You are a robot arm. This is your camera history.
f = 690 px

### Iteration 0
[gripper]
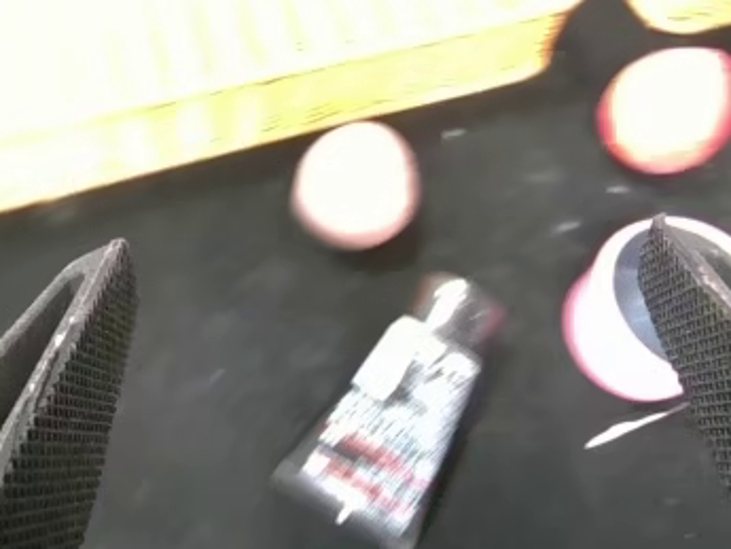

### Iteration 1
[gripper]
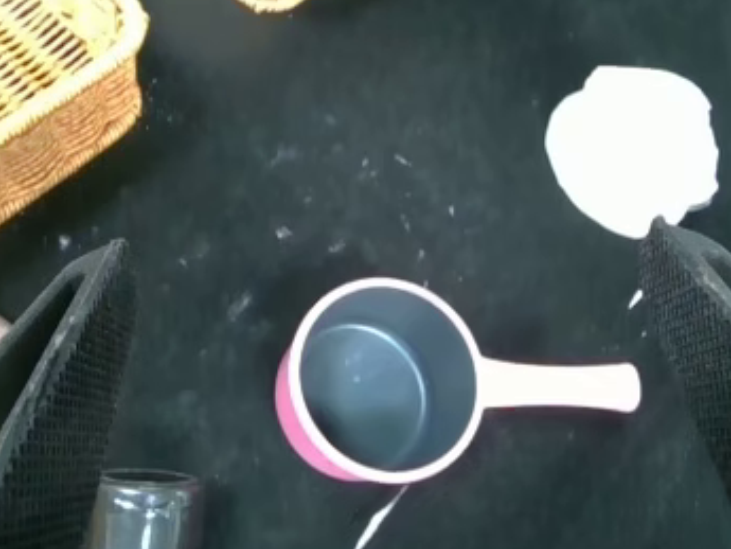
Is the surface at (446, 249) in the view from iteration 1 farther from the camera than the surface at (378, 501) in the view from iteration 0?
Yes.

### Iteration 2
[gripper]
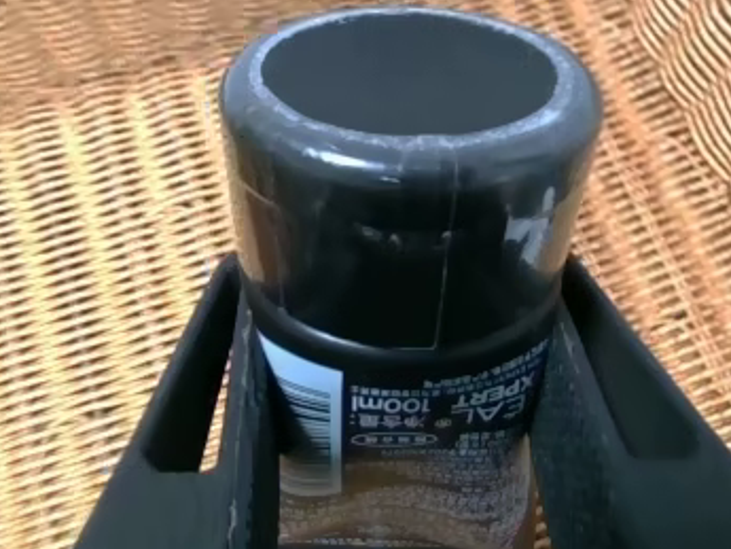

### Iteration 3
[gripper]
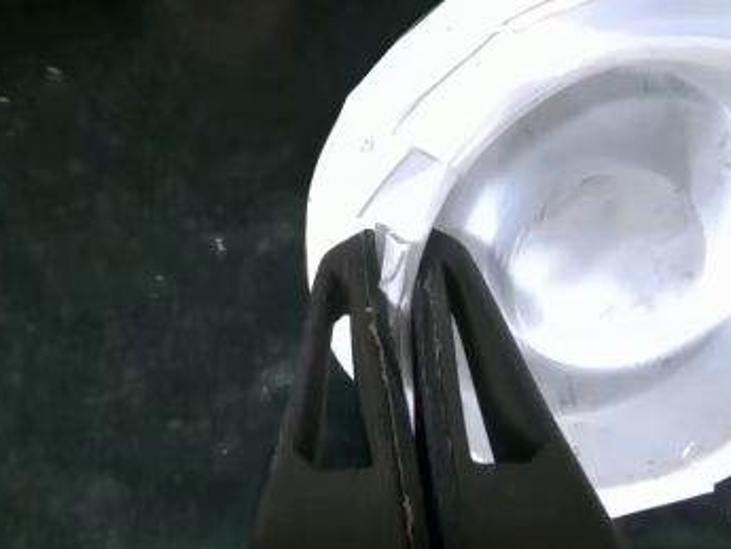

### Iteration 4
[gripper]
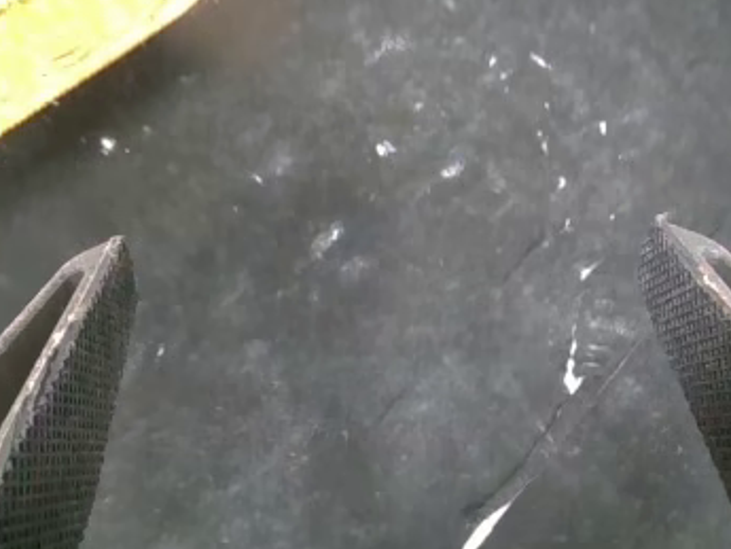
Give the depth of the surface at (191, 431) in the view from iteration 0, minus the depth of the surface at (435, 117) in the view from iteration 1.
-7.1 cm.
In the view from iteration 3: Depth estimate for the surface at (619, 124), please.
12.6 cm.
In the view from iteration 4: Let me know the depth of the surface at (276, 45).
27.9 cm.
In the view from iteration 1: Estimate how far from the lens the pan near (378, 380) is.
34.4 cm.
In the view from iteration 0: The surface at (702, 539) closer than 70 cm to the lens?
Yes.
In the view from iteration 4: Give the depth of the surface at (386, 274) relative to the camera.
26.5 cm.
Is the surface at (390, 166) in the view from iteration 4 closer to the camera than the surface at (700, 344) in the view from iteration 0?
No.
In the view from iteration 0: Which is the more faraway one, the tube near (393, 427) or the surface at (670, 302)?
The tube near (393, 427).
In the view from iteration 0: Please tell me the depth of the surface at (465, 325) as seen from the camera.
33.4 cm.
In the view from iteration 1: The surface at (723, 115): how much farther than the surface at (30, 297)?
17.8 cm.
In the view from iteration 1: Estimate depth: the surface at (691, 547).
36.6 cm.
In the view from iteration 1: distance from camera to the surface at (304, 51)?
40.1 cm.
